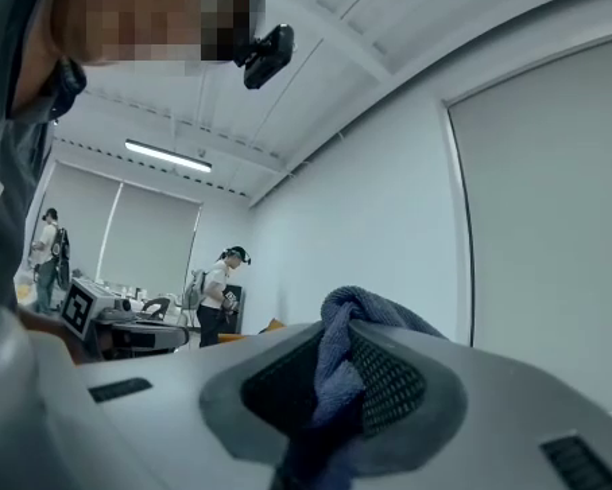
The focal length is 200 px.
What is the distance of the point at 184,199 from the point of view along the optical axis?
11.756 feet

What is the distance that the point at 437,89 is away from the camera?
92.2cm

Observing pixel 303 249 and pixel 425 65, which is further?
pixel 303 249

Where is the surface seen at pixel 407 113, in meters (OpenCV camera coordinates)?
(0.690, -0.918, 1.126)

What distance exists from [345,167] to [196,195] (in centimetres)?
310.5

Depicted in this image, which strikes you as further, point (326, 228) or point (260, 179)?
point (260, 179)

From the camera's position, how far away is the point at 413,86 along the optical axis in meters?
1.087

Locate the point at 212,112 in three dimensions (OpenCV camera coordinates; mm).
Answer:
(-1079, -1407, 1911)

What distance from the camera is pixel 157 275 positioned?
3.348 meters

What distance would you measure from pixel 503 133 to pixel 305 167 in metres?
2.057

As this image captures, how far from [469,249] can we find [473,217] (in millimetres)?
180

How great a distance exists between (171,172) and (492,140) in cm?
446.5

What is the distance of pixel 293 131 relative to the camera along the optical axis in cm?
207.3

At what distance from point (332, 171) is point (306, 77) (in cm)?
87.6

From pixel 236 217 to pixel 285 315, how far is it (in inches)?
96.28

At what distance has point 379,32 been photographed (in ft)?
2.839

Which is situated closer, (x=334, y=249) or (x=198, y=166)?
(x=334, y=249)

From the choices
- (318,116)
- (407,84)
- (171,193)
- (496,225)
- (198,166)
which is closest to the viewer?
(496,225)

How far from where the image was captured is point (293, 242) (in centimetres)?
227.9

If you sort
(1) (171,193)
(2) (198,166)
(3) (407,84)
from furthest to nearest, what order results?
(1) (171,193) → (2) (198,166) → (3) (407,84)

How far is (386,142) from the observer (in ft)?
4.204

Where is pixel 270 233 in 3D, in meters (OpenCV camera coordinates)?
(-0.519, -0.161, 2.973)

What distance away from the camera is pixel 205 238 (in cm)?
364.1
